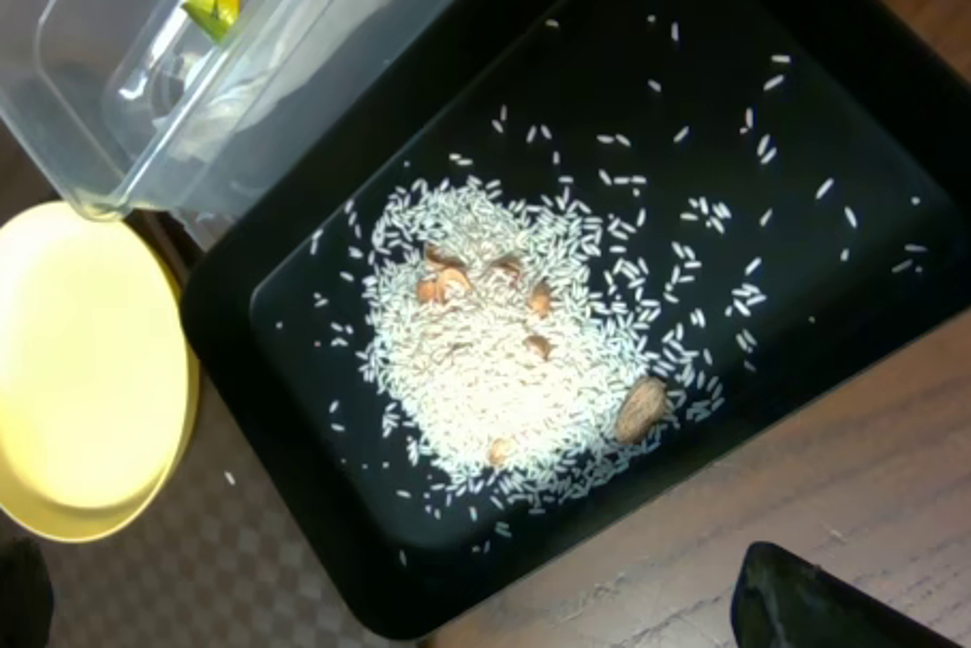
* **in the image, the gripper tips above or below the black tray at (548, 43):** below
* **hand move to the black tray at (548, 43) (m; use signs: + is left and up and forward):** -0.07, +0.07, +0.24
